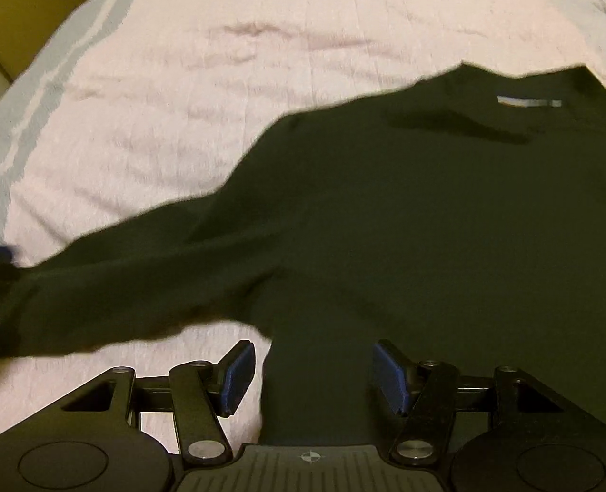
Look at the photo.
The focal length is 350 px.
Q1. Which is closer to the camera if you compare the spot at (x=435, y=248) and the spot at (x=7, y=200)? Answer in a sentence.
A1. The nearer one is the spot at (x=435, y=248).

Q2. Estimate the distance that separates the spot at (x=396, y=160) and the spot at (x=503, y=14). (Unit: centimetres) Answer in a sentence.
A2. I get 35.5 cm.

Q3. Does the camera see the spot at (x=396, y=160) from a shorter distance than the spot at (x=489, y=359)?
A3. no

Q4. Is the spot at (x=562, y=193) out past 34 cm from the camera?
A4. no

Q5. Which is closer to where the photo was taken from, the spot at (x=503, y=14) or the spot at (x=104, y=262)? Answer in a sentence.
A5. The nearer one is the spot at (x=104, y=262).

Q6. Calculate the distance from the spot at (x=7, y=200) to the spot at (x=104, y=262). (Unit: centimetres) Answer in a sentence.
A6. I'd say 25.6 cm.

